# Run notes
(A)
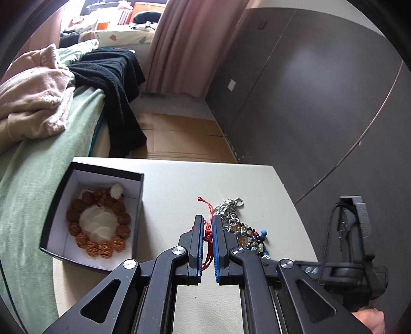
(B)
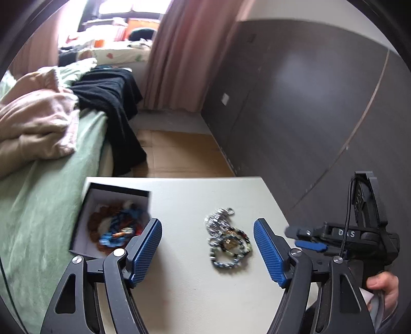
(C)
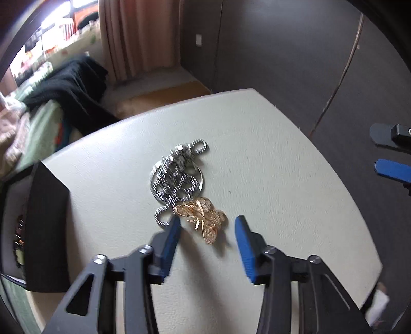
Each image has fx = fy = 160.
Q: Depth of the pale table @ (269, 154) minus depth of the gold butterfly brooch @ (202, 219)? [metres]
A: 0.042 m
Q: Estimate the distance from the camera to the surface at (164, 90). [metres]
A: 1.029 m
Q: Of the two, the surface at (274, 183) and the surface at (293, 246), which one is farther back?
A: the surface at (274, 183)
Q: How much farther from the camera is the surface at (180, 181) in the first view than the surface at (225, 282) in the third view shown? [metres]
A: 0.157 m
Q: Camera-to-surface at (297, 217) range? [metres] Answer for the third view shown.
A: 0.129 m
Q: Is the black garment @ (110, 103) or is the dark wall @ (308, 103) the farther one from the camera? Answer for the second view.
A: the dark wall
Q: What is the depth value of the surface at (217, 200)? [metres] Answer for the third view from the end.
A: 0.260 m
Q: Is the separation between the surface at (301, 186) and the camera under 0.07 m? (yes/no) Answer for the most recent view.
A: no
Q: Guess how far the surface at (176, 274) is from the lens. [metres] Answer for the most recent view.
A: 0.103 m
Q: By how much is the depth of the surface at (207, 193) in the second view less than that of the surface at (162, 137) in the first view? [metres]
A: 0.653 m
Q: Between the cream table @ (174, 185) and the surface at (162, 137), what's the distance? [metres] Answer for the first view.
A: 0.828 m
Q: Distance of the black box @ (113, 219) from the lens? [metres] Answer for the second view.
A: 0.211 m
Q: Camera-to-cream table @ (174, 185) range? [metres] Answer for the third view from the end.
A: 0.249 m
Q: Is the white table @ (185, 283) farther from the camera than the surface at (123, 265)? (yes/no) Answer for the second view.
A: yes
